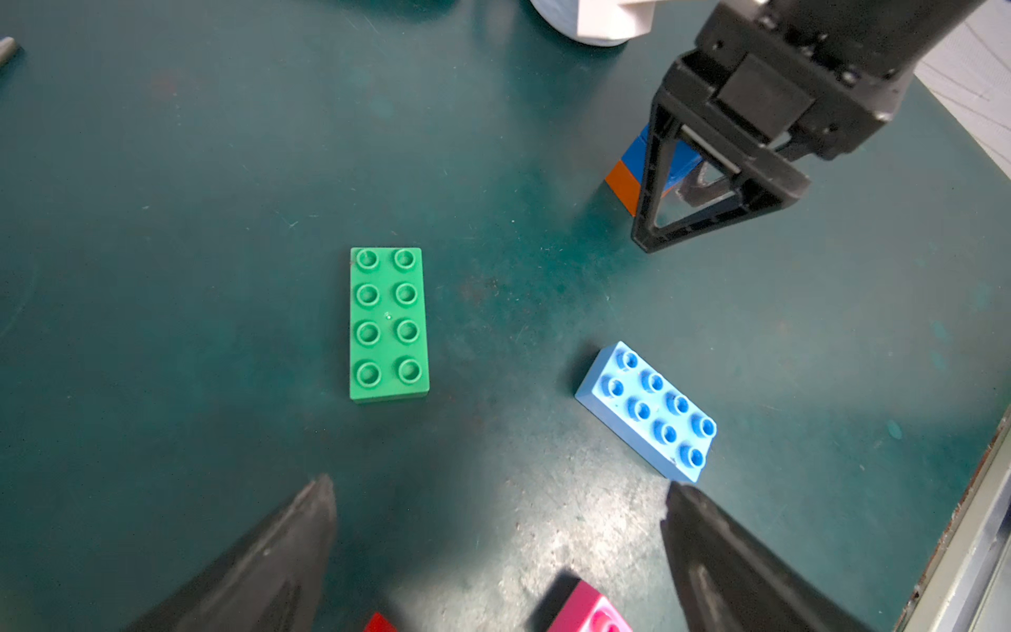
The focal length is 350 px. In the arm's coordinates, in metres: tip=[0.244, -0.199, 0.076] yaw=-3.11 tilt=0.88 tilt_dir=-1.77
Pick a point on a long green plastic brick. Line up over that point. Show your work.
Long green plastic brick: pixel (387, 279)
Spot straight below the gripper: (462, 489)
Gap right in the image ≈ -0.039 m
Gap up in the image ≈ 0.081 m
Image right, in the arm's axes = (cos(yaw), sin(yaw)) = (cos(-3.11), sin(-3.11)) = (-1.000, -0.032)
Image up, in the arm's axes = (-sin(yaw), cos(yaw)) = (0.032, -1.000)
Move = gap right × image right + gap up × image up = -0.039 × (-1.000, -0.032) + 0.081 × (0.032, -1.000) = (0.042, -0.080) m
New position = tip + move = (0.244, -0.199) + (0.042, -0.080) = (0.286, -0.279) m
Distance to move = √(0.042² + (-0.080)²) = 0.090 m
Lined up before the move (within 0.02 m)? 0.090 ≥ 0.02, so no
